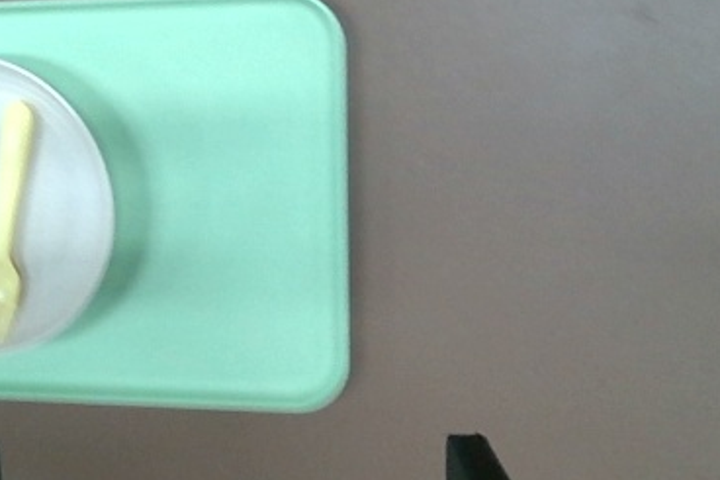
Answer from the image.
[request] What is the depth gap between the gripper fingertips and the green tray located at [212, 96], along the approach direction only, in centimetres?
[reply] About 32.3 centimetres
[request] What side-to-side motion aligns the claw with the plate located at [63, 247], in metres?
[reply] Left 0.126 metres
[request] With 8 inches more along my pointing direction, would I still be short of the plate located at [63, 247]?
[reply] Yes
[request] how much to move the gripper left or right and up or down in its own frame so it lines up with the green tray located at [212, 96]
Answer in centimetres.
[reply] Left 2.5 centimetres, up 7.1 centimetres
